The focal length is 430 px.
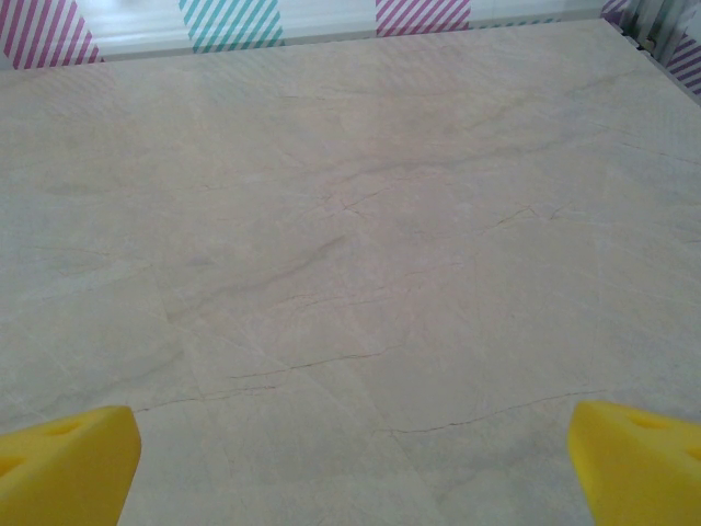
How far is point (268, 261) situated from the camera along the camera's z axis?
8.68 inches

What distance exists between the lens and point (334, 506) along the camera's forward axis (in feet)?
0.48

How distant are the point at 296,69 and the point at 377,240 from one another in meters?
0.21

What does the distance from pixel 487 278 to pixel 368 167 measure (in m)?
0.10

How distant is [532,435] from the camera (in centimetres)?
15.7

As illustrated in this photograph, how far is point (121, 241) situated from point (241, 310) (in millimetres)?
90

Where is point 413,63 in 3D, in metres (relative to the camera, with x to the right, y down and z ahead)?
(0.056, -0.165, 0.351)

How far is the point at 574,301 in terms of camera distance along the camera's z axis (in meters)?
0.19

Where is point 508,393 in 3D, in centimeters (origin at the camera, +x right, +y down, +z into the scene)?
(6.4, 5.1, 16.7)

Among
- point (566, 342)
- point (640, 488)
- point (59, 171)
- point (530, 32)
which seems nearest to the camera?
point (640, 488)

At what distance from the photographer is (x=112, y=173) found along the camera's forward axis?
0.28m

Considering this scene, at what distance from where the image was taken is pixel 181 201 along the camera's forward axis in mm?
256

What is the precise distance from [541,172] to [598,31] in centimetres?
21.2

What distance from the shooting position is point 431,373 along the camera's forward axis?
175mm

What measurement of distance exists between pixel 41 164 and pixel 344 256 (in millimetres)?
229

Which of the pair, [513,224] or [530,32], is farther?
[530,32]

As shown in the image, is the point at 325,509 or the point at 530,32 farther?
the point at 530,32

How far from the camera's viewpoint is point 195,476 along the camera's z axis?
0.15 m

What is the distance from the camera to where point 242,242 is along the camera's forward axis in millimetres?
230

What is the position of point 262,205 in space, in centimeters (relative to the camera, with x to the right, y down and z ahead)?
(-4.8, -3.4, 24.9)

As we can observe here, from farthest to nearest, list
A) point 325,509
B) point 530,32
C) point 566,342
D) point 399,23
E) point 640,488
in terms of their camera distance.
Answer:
point 399,23 → point 530,32 → point 566,342 → point 325,509 → point 640,488

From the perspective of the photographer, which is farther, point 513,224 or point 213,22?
point 213,22

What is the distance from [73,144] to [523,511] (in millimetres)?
346
